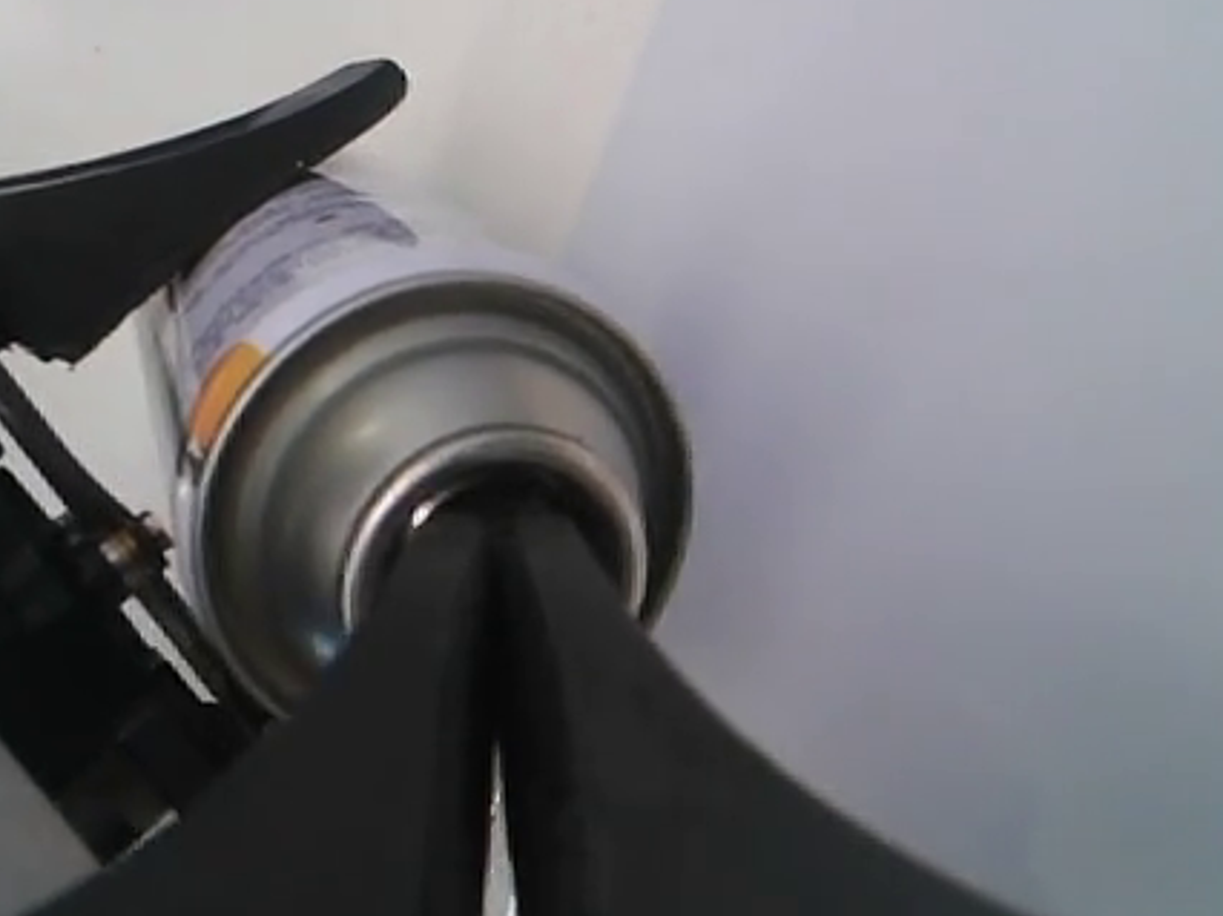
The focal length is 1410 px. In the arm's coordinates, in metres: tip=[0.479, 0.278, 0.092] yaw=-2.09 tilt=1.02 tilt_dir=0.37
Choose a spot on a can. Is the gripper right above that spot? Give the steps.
Can: at (366, 366)
Where the gripper would land: (1129, 685)
Gap right in the image ≈ -0.017 m
Gap up in the image ≈ 0.030 m
Image right, in the arm's axes = (cos(yaw), sin(yaw)) = (cos(-2.09), sin(-2.09)) = (-0.496, -0.868)
Image up, in the arm's axes = (-sin(yaw), cos(yaw)) = (0.868, -0.496)
Move = gap right * image right + gap up * image up = -0.017 * (-0.496, -0.868) + 0.030 * (0.868, -0.496) = (0.034, 0.000) m
New position = tip + move = (0.479, 0.278) + (0.034, 0.000) = (0.513, 0.278) m
Distance to move = sqrt(0.034^2 + 0.000^2) = 0.034 m
Lined up (within 0.02 m)? 0.034 >= 0.02, so no
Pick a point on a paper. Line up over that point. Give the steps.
Paper: at (989, 216)
Where the gripper would land: (1129, 685)
Gap right in the image ≈ -0.017 m
Gap up in the image ≈ 0.068 m
Image right, in the arm's axes = (cos(yaw), sin(yaw)) = (cos(-2.09), sin(-2.09)) = (-0.496, -0.868)
Image up, in the arm's axes = (-sin(yaw), cos(yaw)) = (0.868, -0.496)
Move = gap right * image right + gap up * image up = -0.017 * (-0.496, -0.868) + 0.068 * (0.868, -0.496) = (0.067, -0.019) m
New position = tip + move = (0.479, 0.278) + (0.067, -0.019) = (0.546, 0.259) m
Distance to move = sqrt(0.067^2 + (-0.019)^2) = 0.070 m
Lined up to begin with (within 0.02 m)? 0.070 >= 0.02, so no
